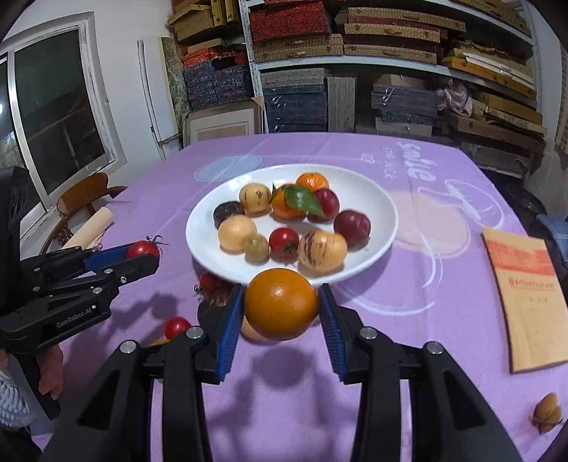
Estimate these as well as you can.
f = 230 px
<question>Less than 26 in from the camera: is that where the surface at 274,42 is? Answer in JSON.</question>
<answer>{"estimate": false}</answer>
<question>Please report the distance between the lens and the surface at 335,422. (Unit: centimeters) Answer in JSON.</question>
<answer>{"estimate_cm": 12.0}</answer>
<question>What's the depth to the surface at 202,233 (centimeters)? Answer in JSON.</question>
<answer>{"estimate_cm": 27.0}</answer>
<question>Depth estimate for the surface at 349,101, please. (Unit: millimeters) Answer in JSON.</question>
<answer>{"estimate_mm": 1158}</answer>
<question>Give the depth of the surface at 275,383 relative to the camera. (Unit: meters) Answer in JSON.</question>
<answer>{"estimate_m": 0.152}</answer>
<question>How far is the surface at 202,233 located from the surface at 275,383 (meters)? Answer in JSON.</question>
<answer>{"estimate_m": 0.193}</answer>
